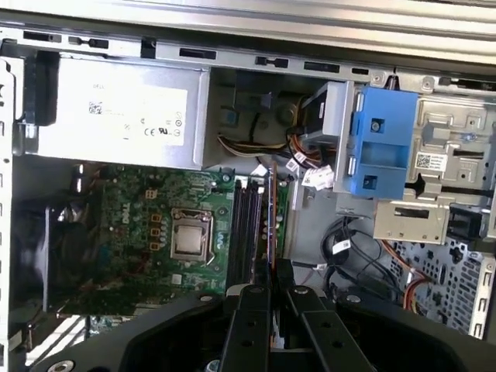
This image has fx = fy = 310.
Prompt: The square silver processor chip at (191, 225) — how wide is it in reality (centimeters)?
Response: 5.0 cm

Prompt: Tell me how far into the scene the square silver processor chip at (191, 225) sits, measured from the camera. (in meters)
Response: 0.388 m

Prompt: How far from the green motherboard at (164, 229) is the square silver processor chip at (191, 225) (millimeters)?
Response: 34 mm

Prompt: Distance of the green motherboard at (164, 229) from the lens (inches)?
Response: 15.2 in

